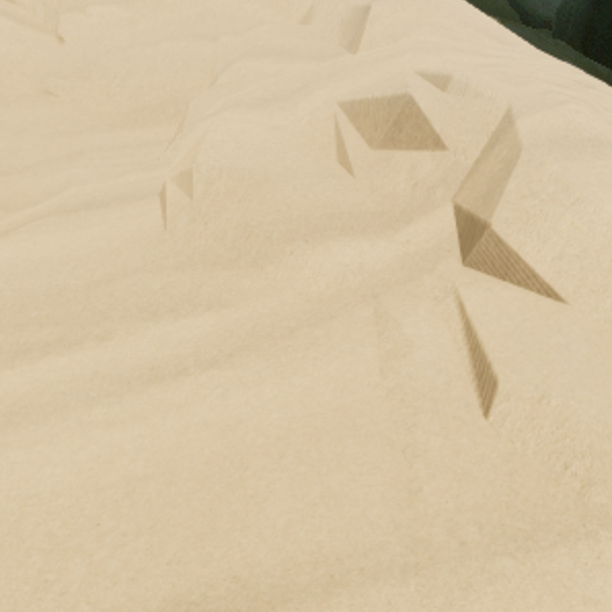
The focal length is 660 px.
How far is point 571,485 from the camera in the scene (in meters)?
1.92

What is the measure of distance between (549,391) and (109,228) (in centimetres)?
293

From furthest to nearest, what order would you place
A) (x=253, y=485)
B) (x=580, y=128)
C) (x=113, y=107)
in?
1. (x=113, y=107)
2. (x=580, y=128)
3. (x=253, y=485)

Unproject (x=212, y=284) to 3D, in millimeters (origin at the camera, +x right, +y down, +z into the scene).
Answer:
(-435, -86, 3393)

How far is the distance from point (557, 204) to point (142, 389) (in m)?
1.87

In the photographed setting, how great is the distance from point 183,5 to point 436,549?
20.7ft

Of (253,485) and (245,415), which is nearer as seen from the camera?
(253,485)

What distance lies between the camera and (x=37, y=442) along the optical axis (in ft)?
8.77

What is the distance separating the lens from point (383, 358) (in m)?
2.60

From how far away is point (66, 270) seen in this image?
381cm

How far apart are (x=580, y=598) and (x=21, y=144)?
18.6 feet

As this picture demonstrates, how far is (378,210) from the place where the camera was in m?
3.45

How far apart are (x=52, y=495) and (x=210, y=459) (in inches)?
22.1

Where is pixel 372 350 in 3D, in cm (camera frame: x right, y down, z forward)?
(28, 19, 268)

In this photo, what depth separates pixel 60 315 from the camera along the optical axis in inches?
135

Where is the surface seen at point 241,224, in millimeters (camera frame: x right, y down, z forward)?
(-301, -392, 3519)

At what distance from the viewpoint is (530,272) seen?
2591mm

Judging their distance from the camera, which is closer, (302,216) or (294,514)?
(294,514)

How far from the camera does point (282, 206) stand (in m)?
3.52

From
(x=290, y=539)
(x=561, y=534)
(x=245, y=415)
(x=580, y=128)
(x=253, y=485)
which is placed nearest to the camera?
(x=561, y=534)

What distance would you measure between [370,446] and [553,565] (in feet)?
2.41

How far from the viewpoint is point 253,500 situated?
218cm

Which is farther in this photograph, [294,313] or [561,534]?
[294,313]
